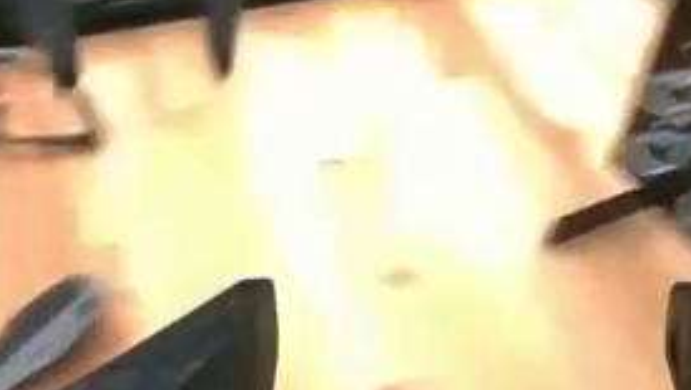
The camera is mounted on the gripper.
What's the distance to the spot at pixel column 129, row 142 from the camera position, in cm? 49.5 cm.
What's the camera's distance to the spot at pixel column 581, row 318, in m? 0.414 m.
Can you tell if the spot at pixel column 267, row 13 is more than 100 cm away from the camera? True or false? False.
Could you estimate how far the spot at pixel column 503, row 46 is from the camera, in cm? 57.7 cm.
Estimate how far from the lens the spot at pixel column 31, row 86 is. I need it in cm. 52.6 cm.
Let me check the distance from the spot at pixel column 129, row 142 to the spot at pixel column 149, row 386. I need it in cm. 43.8 cm.
